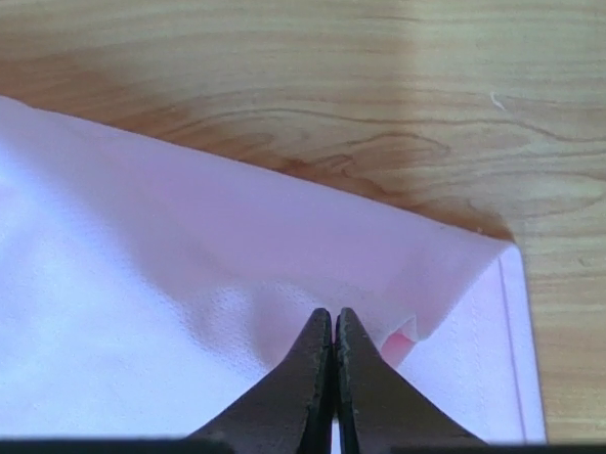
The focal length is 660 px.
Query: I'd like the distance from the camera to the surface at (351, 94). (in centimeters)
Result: Relative to the camera, the surface at (351, 94) sits at a depth of 20.3 cm.
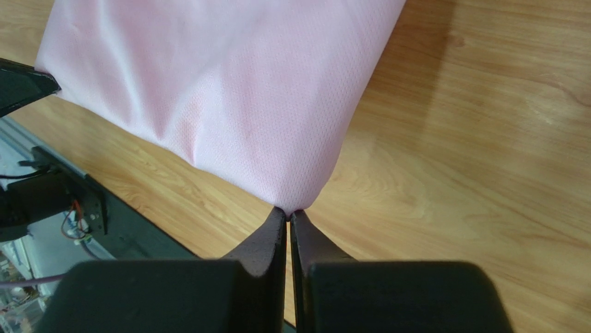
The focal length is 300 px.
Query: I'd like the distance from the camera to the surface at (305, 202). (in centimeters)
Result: Relative to the camera, the surface at (305, 202) sits at a depth of 12.8 cm.
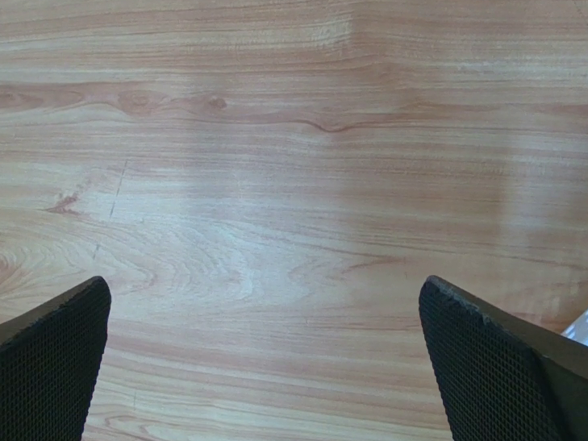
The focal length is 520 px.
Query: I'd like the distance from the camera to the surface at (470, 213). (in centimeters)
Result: Relative to the camera, the surface at (470, 213) sits at a depth of 24.0 cm.
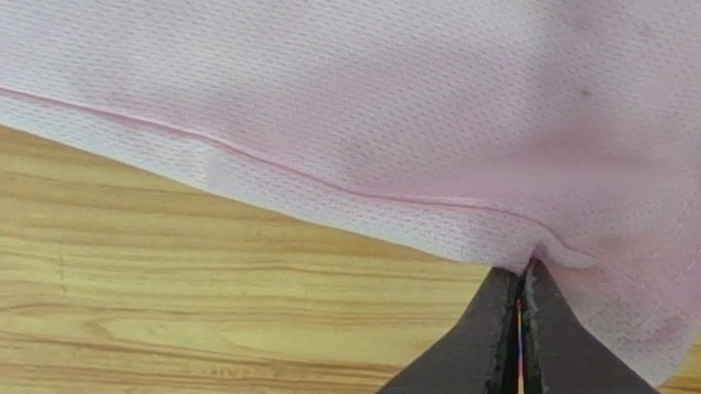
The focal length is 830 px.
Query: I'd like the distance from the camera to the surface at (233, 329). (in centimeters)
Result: Relative to the camera, the surface at (233, 329) sits at a depth of 20.4 cm.
